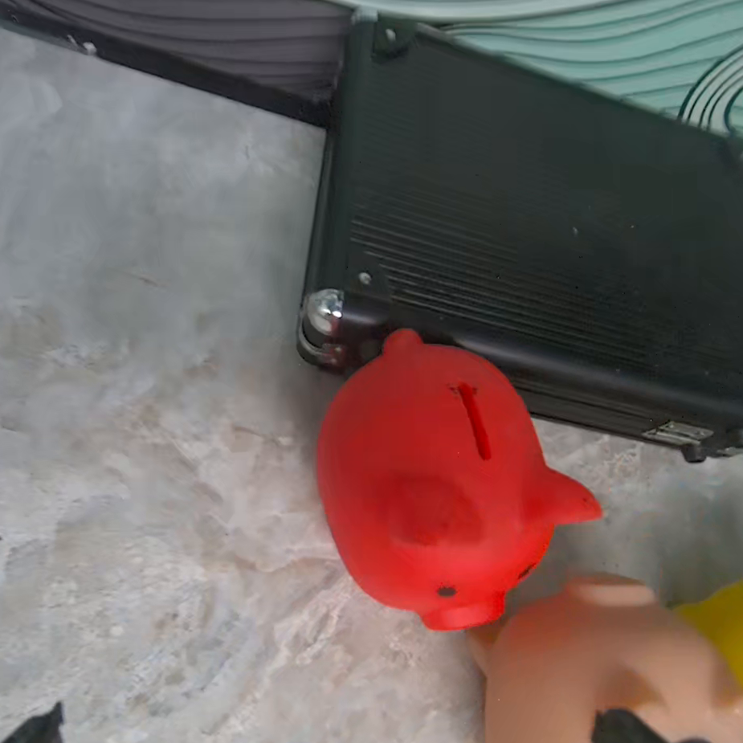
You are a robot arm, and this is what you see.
The estimated width of the red piggy bank is 10.7 cm.
